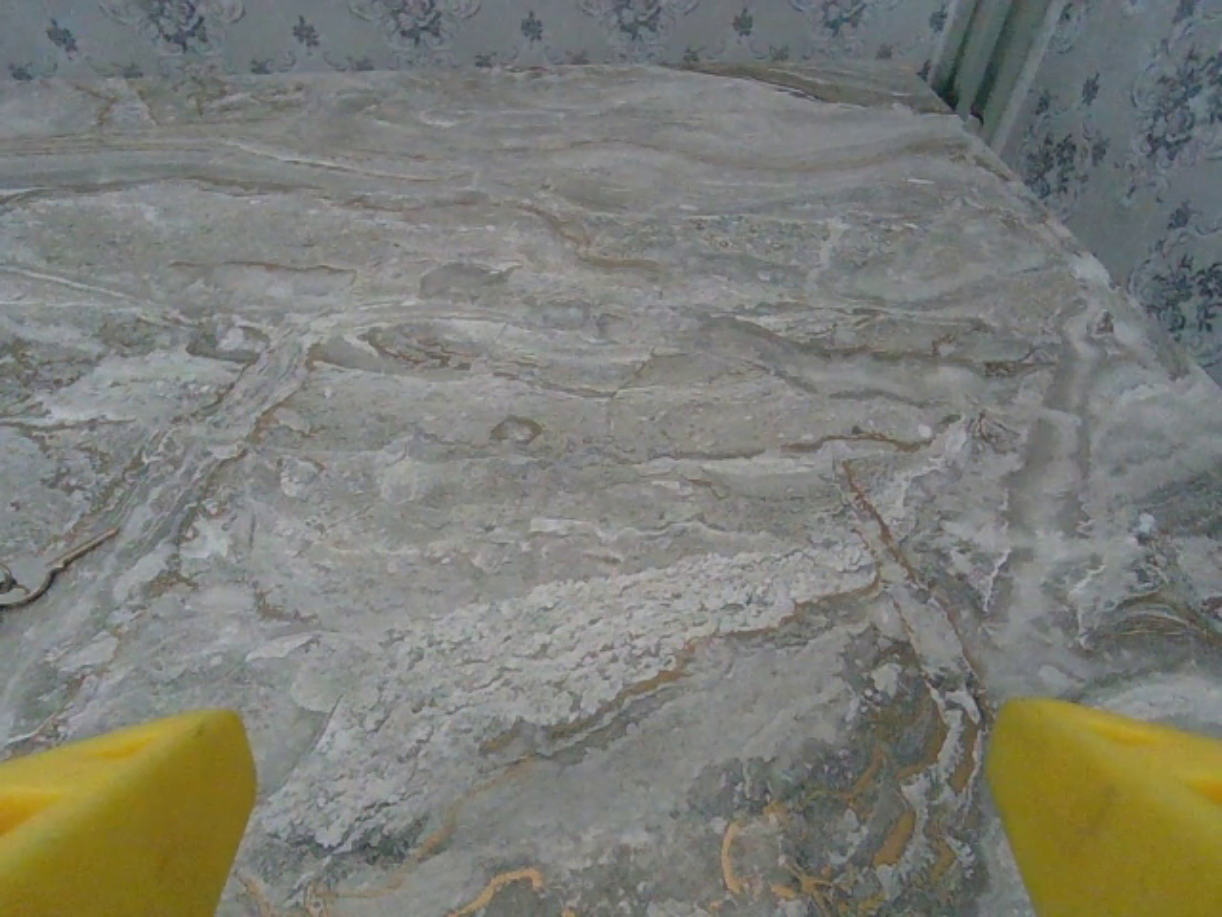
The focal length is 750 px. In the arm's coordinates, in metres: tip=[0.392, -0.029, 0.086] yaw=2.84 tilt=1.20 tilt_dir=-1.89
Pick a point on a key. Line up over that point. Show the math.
Key: at (27, 577)
Spot straight below the gripper: (612, 887)
Error right in the picture ≈ -0.145 m
Error up in the picture ≈ 0.069 m
Picture right, in the arm's axes = (cos(yaw), sin(yaw)) = (cos(2.84), sin(2.84)) = (-0.955, 0.297)
Picture up, in the arm's axes = (-sin(yaw), cos(yaw)) = (-0.297, -0.955)
Move = error right × picture right + error up × picture up = -0.145 × (-0.955, 0.297) + 0.069 × (-0.297, -0.955) = (0.118, -0.109) m
Goal = tip + move = (0.392, -0.029) + (0.118, -0.109) = (0.510, -0.138) m
Length of the move = √(0.118² + (-0.109)²) = 0.161 m
Lined up to begin with (within 0.02 m)? 0.161 ≥ 0.02, so no
